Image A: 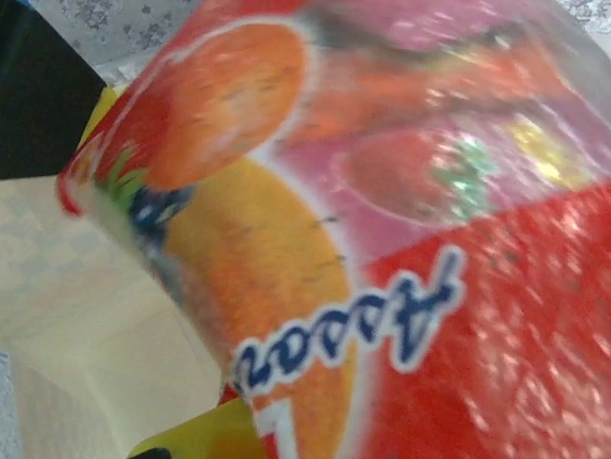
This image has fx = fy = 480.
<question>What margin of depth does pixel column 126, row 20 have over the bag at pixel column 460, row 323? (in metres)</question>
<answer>about 0.517 m</answer>
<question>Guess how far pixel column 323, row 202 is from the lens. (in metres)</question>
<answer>about 0.060 m</answer>
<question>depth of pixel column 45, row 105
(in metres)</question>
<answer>about 0.154 m</answer>
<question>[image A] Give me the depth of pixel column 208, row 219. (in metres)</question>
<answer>about 0.067 m</answer>
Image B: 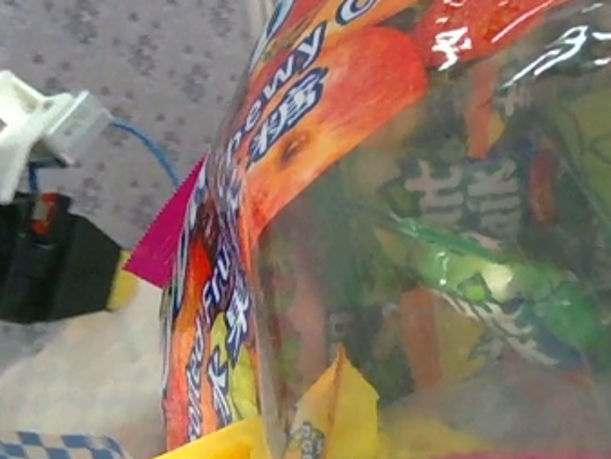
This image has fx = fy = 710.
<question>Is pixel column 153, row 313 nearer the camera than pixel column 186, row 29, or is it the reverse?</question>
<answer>pixel column 153, row 313</answer>
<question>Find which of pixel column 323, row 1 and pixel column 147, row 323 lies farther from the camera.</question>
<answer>pixel column 147, row 323</answer>
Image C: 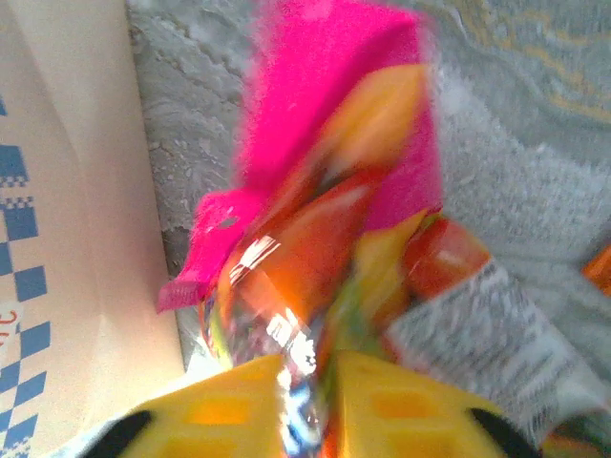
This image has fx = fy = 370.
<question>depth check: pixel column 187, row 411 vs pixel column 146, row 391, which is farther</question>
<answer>pixel column 146, row 391</answer>
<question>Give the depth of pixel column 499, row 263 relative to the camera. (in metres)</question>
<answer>about 0.160 m</answer>
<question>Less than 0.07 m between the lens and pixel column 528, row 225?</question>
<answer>no</answer>
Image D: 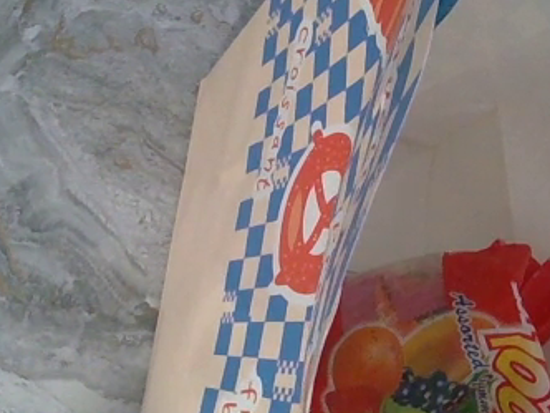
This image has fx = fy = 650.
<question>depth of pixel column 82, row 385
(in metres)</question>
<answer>about 0.320 m</answer>
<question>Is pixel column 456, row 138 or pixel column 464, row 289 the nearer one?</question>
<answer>pixel column 464, row 289</answer>
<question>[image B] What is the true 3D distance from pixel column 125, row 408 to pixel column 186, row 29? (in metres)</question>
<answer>about 0.492 m</answer>
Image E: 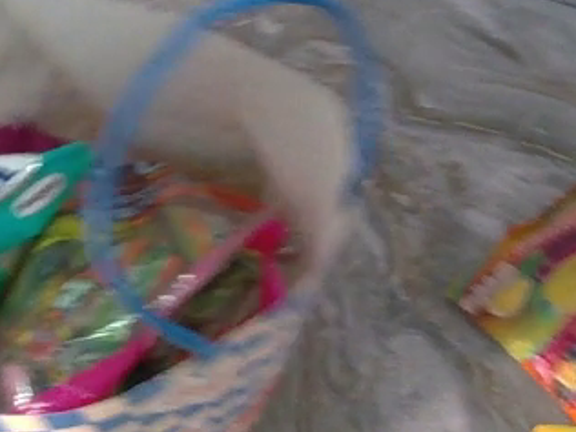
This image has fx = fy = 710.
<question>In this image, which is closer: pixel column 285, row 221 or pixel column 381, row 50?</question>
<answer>pixel column 285, row 221</answer>
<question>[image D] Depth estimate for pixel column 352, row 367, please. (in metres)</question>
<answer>about 0.286 m</answer>
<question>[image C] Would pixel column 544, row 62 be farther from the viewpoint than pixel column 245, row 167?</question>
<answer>no</answer>
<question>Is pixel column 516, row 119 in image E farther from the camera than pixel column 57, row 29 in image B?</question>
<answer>no</answer>
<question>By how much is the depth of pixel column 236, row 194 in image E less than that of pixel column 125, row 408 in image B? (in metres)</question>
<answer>0.103 m</answer>
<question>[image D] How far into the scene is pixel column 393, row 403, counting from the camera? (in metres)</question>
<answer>about 0.271 m</answer>
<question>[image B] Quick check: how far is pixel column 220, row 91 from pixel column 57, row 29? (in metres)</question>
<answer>about 0.238 m</answer>
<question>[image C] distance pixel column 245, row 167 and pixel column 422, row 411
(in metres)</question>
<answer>about 0.157 m</answer>
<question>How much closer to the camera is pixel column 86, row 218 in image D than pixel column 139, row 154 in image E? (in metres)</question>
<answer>0.084 m</answer>
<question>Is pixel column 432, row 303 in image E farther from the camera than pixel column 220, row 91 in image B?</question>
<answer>no</answer>
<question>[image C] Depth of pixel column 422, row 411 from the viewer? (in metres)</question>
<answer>about 0.069 m</answer>
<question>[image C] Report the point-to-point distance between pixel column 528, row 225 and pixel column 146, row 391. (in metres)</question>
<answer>about 0.232 m</answer>
